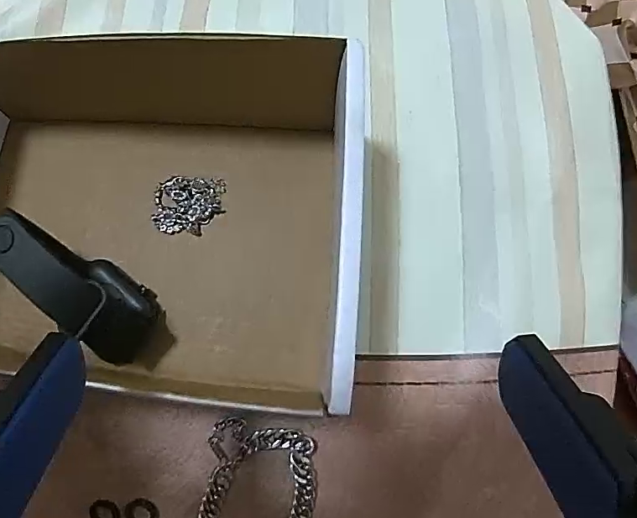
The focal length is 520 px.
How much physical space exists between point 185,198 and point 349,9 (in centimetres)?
12.7

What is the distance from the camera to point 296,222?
0.220 meters

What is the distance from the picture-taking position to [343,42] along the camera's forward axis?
0.532ft

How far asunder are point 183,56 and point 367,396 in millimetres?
151

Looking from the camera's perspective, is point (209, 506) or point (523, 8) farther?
point (523, 8)

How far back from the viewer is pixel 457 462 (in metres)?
0.202

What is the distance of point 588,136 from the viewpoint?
0.223 meters

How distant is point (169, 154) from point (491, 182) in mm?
147

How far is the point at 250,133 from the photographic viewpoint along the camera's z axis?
0.745ft

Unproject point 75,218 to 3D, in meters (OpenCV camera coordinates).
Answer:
(-0.111, -0.016, 0.219)

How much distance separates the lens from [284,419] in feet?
0.670

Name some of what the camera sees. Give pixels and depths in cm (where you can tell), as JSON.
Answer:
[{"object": "black smartwatch", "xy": [76, 282], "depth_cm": 16.5}, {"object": "open cardboard box", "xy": [353, 210], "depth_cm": 14.9}, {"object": "thick silver chain bracelet", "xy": [260, 503]}]

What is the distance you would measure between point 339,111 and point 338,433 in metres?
0.126

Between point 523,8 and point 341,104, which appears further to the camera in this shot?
point 523,8

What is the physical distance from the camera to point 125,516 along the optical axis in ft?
0.633

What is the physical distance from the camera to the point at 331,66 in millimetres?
177

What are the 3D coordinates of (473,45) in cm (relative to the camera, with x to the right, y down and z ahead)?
(7.9, -10.4, 23.3)

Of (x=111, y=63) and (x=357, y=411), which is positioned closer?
(x=111, y=63)
